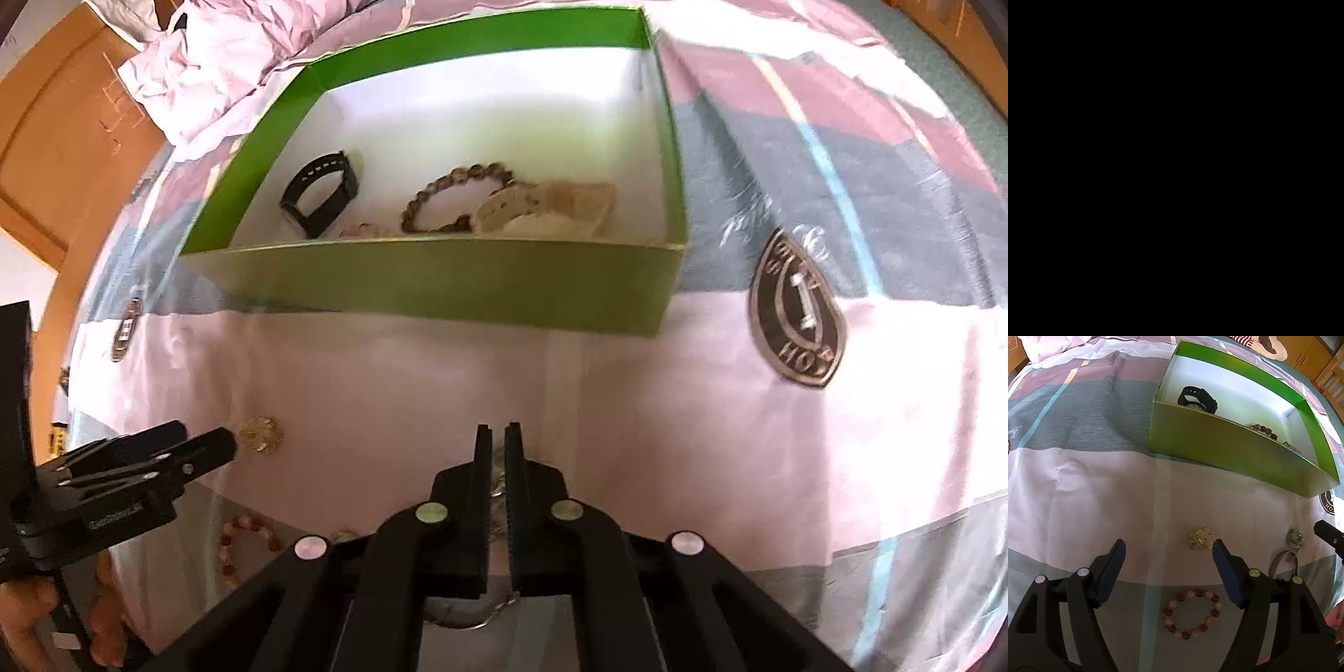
Operator: How far apart are the small gold brooch at <1200, 539> and the green box at <1233, 460> in real space, point to point, in mm?
Robot: 88 mm
Operator: how far the spot at <1244, 584> from the bedspread at <1085, 501>
Measure in mm.
Robot: 146 mm
Operator: How far does the camera sit from the spot at <1140, 597>, in mm?
Robot: 125 mm
Operator: How far off is the bedspread at <1085, 501> from whoever took this picture, in mm?
Robot: 136 mm
Operator: which one closer to camera, the spot at <1170, 397> or the small gold brooch at <1200, 539>?
Robot: the small gold brooch at <1200, 539>
Operator: What's the 3D distance the spot at <1226, 567> to the spot at <1170, 397>, in mm?
Robot: 218 mm
Operator: What's the depth to the spot at <1244, 584>, in mm?
Robot: 68 mm
Operator: The spot at <1216, 480> — depth, in mm?
Robot: 170 mm
